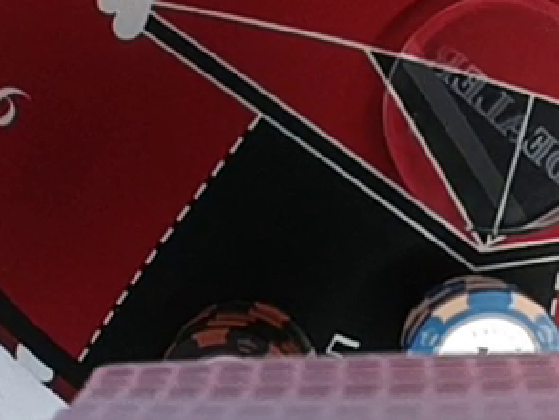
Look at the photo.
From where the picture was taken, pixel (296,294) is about 0.171 meters away.
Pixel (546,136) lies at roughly 0.148 meters from the camera.
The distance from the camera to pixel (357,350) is 0.172 meters.
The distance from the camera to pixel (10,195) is 0.175 meters.
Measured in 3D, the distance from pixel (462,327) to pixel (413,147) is 0.045 meters.
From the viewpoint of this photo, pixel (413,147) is 0.156 meters away.
